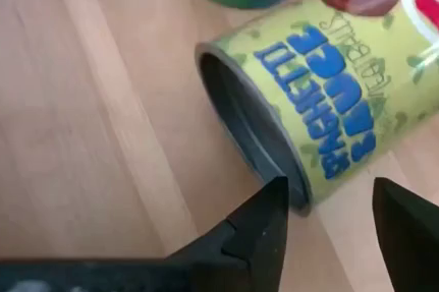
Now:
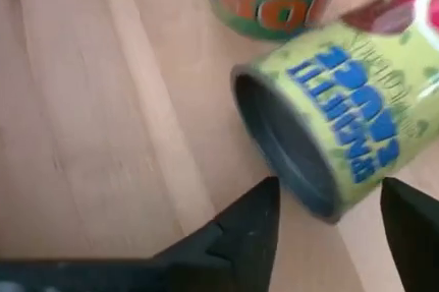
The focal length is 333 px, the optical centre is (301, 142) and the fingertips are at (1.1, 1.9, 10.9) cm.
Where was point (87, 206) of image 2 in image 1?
[35, 176]
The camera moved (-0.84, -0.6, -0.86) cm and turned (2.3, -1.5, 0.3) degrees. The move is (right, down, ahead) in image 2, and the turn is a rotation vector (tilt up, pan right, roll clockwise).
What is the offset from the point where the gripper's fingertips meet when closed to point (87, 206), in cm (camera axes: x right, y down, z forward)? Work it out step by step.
Match in image 1: (35, 176)
Lens distortion: small
With the camera's turn undone = (35, 176) rotated by (-2.3, 1.5, -0.3) degrees = (48, 190)
Parallax in x = 48 − 87 = -39 px
Pixels from centre = 48 − 301 = -253 px
Depth = (focal length × move right − pixels from centre × move ahead) ÷ parallax = (333 × (-0.84) − (-253) × (-0.86)) ÷ (-39) = (-279.72 − 217.58) ÷ (-39) = -497.3 ÷ (-39) = 12.8 cm
Right of the camera = (x − centre x) × depth ÷ focal length = (87 − 301) × 12.8 ÷ 333 = -8.2 cm
Down from the camera = (y − centre y) × depth ÷ focal length = (206 − 142) × 12.8 ÷ 333 = 2.5 cm
Offset = (right, down, depth) − fingertips = (-8.2, 2.5, 12.8) − (1.1, 1.9, 10.9) = (-9.3, 0.6, 1.9) cm
Would closing now pinch that exact spot? no
